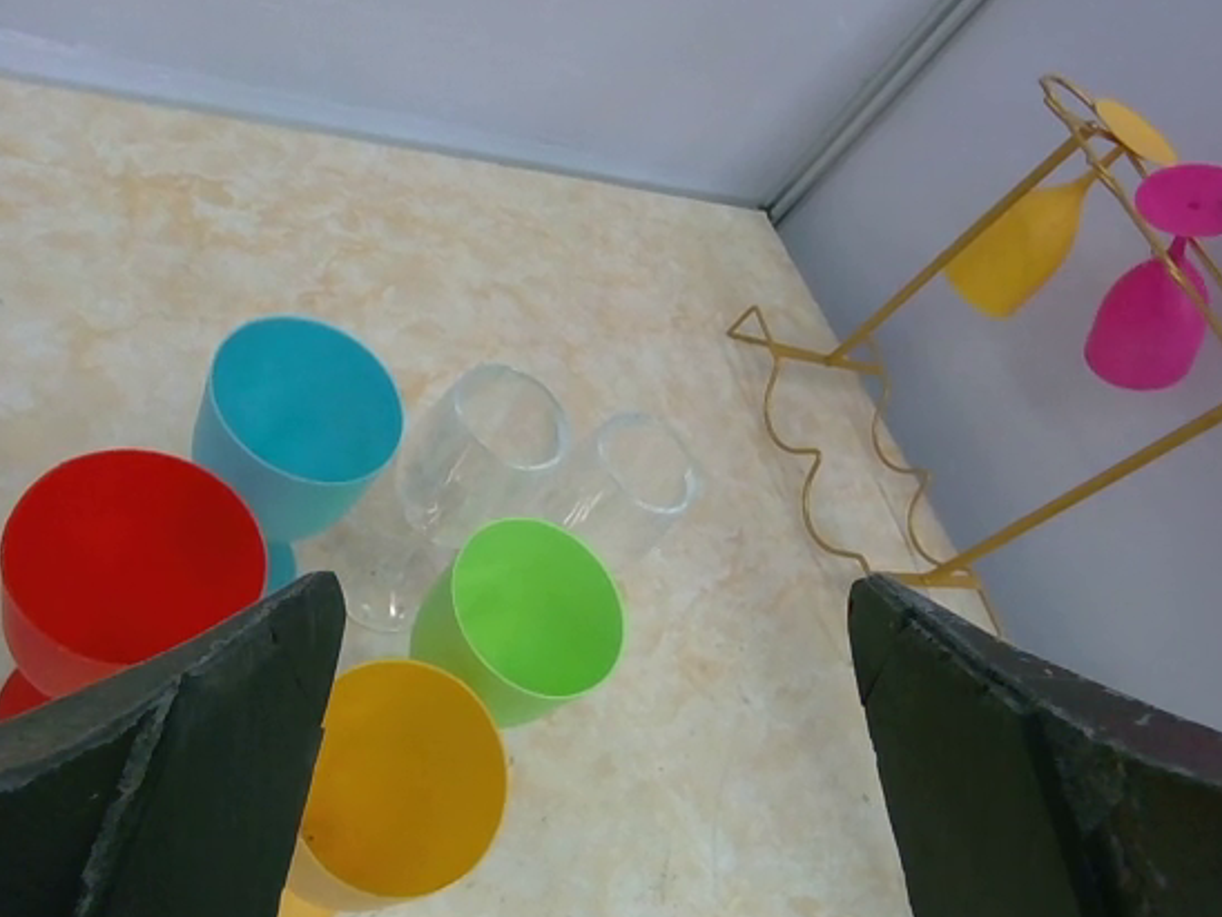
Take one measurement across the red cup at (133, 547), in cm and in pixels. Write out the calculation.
True size ≈ 8.4 cm
Edge pixels: (2, 607), (240, 499)
Size in the image = √((240 − 2)² + (607 − 499)²) = 261 px
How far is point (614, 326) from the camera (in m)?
0.77
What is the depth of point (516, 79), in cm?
77.3
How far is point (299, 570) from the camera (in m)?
0.50
